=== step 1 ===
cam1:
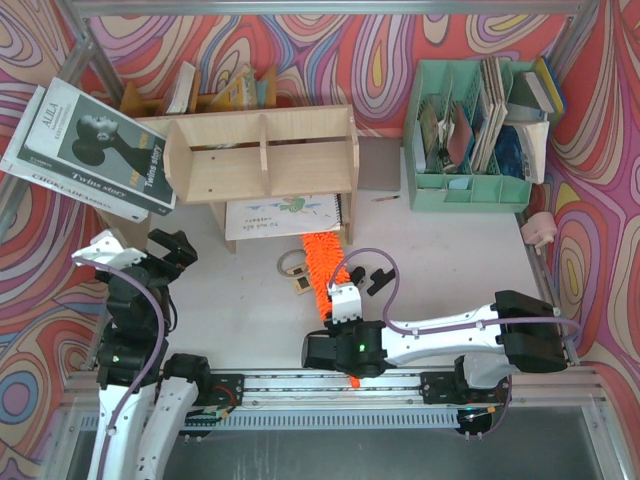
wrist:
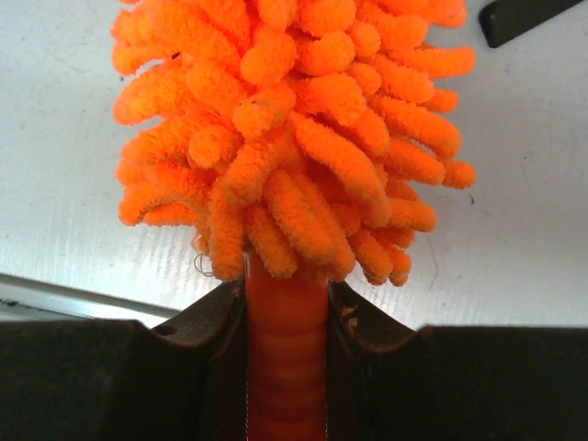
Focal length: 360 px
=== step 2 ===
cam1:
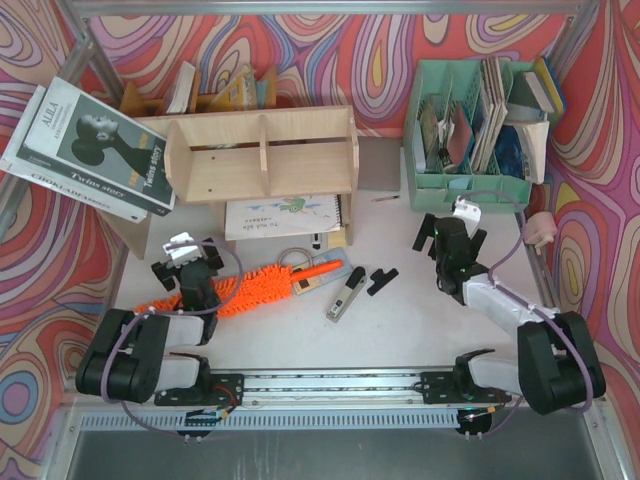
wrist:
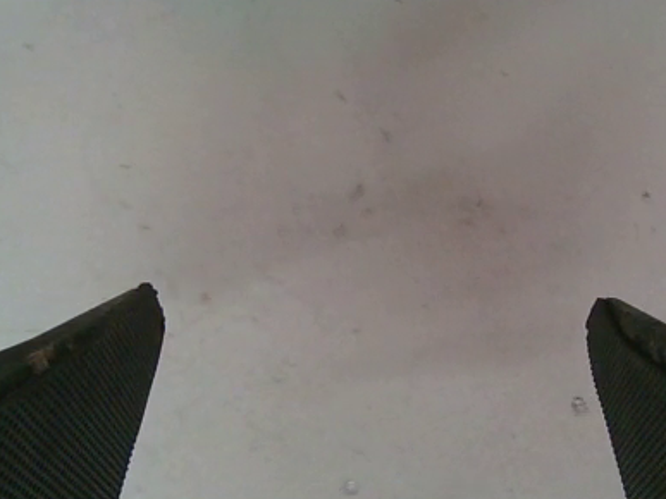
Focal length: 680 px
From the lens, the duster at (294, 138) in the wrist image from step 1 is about 8.2cm away.
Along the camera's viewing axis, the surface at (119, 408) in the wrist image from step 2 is 12.2cm out.
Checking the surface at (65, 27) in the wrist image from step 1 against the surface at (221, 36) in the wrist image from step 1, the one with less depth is the surface at (221, 36) in the wrist image from step 1.
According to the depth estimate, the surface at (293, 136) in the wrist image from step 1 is 8.2cm from the camera.
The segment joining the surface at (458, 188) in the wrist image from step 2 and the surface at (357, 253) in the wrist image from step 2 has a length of 4.1cm.
